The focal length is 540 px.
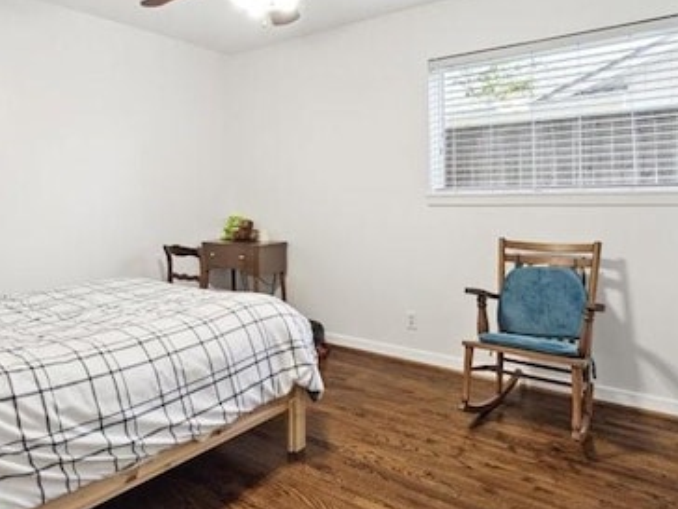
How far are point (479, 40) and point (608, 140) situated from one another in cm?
99

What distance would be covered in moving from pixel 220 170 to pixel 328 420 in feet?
8.60

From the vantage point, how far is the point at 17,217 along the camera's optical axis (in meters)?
3.17

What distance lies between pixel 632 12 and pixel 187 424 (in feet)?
10.4

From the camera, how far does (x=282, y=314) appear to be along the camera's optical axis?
2594 mm

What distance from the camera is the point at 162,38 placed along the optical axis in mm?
4082

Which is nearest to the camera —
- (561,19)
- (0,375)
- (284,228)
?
(0,375)

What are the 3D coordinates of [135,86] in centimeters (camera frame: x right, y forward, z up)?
(-160, 389, 131)

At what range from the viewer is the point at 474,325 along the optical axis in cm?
387

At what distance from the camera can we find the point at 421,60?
3834 millimetres

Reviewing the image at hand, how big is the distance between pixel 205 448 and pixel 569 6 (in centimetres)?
315

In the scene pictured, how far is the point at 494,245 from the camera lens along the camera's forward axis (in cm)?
375

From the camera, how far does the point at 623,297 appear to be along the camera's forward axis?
3.41m

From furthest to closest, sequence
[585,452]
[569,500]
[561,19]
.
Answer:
[561,19] → [585,452] → [569,500]

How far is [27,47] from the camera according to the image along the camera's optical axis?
10.2ft

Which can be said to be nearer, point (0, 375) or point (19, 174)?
point (0, 375)

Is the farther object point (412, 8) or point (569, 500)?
point (412, 8)

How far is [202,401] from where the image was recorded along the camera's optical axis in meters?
2.08

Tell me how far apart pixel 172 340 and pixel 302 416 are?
860 millimetres

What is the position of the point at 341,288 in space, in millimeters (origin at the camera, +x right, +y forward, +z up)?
(-17, 4385, -247)

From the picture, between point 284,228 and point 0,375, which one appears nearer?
point 0,375

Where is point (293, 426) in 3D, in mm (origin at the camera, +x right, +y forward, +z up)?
(-237, 2594, -784)

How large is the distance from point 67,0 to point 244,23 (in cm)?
129
